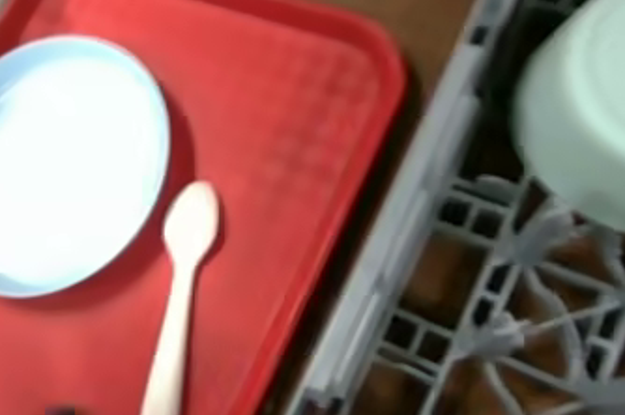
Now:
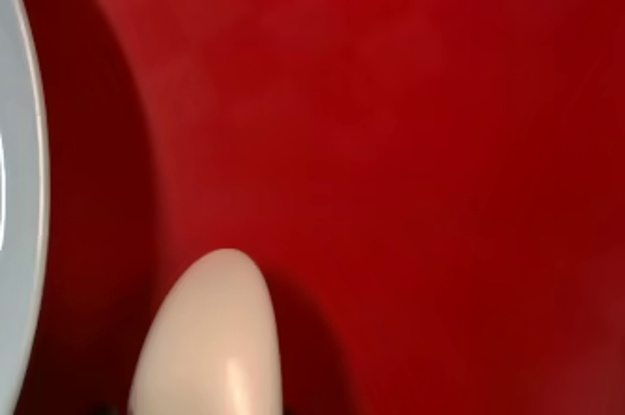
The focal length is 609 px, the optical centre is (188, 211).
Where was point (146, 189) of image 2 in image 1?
[191, 167]
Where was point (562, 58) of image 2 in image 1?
[304, 139]
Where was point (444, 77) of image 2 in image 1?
[273, 142]
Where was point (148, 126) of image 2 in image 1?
[194, 151]
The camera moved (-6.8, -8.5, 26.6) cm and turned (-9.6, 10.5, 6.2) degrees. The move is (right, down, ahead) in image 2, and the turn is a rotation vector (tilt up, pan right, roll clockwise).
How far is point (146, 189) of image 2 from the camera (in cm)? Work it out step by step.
Match in image 1: (191, 167)
Lens distortion: small
Without the rotation = (191, 167) rotated by (9.6, -10.5, -6.2) degrees = (66, 67)
Parallax in y = 67 - 189 = -122 px
Pixels from centre = 67 - 211 = -144 px
Depth = (focal length · move down - pixels from centre · move ahead) / parallax = (609 · (-8.5) - (-144) · 26.6) / (-122) = (-5176.5 - (-3830.4)) / (-122) = -1346.1 / (-122) = 11.0 cm
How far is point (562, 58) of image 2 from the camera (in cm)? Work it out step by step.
Match in image 1: (304, 139)
Lens distortion: small
Without the rotation = (304, 139) rotated by (9.6, -10.5, -6.2) degrees = (179, 28)
Parallax in x = 179 - 562 = -383 px
Pixels from centre = 179 - 188 = -9 px
Depth = (focal length · move right - pixels from centre · move ahead) / parallax = (609 · (-6.8) - (-9) · 26.6) / (-383) = (-4141.2 - (-239.4)) / (-383) = -3901.8 / (-383) = 10.2 cm
